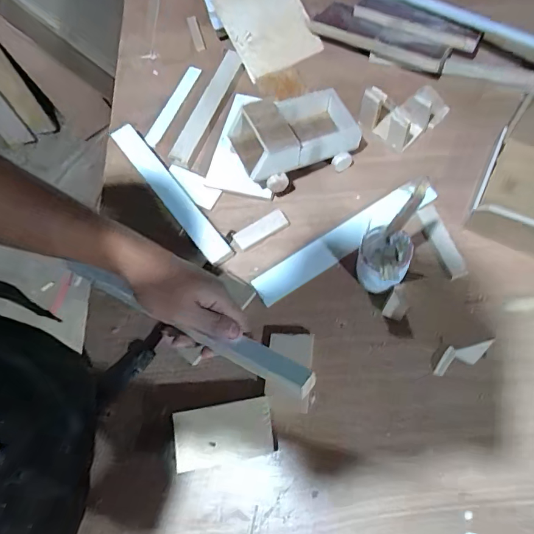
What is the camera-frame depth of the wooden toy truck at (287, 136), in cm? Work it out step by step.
Edges: (235, 150), (349, 112)
True size across the view ≈ 17.6 cm
Size in pixels = √((349 − 235)² + (150 − 112)²) = 120 px
Focal length ≈ 410 px
Distance from the camera = focal length × true size / size in pixels = 410 × 17.6 / 120 = 60.1 cm
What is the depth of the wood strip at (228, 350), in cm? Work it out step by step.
Edges: (71, 262), (309, 394)
True size across the view ≈ 27.8 cm
Size in pixels = √((309 − 71)² + (394 − 262)²) = 272 px
Distance from the camera = focal length × true size / size in pixels = 410 × 27.8 / 272 = 41.9 cm
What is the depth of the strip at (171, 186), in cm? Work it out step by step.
Edges: (118, 128), (225, 261)
True size across the view ≈ 25.3 cm
Size in pixels = √((225 − 118)² + (261 − 128)²) = 171 px
Distance from the camera = focal length × true size / size in pixels = 410 × 25.3 / 171 = 60.7 cm
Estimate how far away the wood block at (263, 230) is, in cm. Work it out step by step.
Edges: (232, 246), (285, 215)
True size across the view ≈ 9.0 cm
Size in pixels = √((285 − 232)² + (246 − 215)²) = 61 px
Distance from the camera = focal length × true size / size in pixels = 410 × 9.0 / 61 = 60.5 cm
